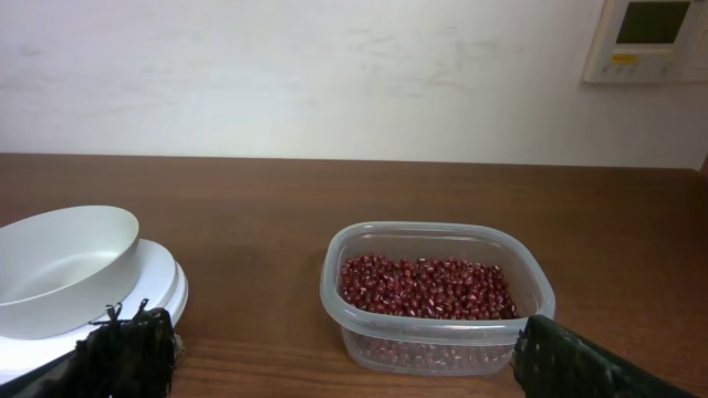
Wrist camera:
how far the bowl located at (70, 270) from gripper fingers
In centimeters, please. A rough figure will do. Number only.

33

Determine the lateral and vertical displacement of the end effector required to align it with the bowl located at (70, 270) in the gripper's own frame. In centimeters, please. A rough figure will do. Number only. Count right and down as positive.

(-25, 11)

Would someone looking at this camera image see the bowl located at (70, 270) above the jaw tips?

yes

